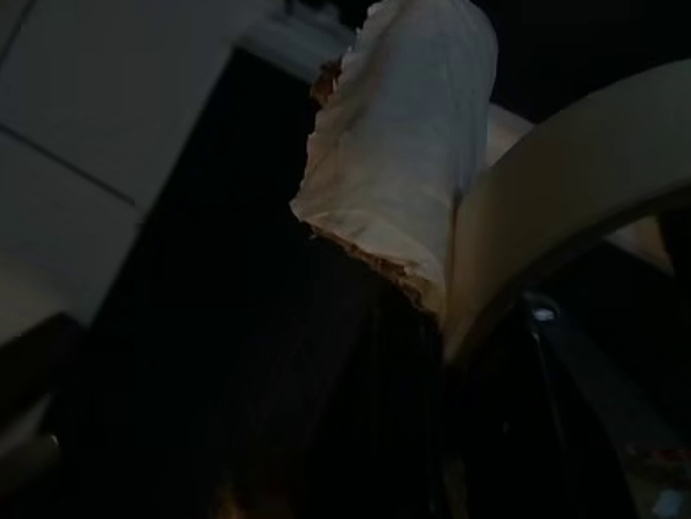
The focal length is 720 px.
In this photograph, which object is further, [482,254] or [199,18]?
[199,18]

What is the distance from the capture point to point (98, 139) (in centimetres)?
64.7

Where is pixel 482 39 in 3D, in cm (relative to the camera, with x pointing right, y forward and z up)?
(2.4, 12.2, 3.8)

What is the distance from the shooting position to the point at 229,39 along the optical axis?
0.632 meters

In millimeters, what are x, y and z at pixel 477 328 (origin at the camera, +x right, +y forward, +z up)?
(15, 80, -7)

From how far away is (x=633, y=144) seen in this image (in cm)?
7.6

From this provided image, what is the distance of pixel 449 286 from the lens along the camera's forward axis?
0.085 m

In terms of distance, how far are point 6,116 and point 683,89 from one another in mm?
672

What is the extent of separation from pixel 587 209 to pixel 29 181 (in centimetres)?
66.3

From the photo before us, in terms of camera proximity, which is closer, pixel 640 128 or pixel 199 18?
pixel 640 128

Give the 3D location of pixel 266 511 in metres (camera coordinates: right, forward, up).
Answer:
(-0.009, 0.086, -0.029)

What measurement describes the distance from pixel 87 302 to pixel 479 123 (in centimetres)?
62.1

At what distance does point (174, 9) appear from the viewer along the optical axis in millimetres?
626

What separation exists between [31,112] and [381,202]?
0.640 meters

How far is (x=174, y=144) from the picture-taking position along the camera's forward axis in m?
0.648

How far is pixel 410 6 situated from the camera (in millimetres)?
118

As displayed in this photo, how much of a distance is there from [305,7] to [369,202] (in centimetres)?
58.7

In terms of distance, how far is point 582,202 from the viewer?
0.075 m

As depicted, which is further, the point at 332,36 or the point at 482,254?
the point at 332,36

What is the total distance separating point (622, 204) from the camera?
7.2cm

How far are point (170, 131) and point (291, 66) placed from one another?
123 mm
